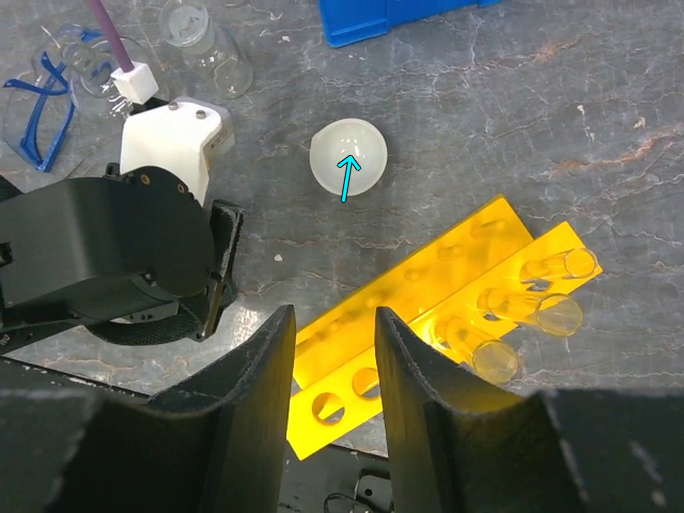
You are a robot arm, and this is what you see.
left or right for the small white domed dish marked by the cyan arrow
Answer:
right
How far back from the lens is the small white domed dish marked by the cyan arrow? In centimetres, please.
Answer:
35.7
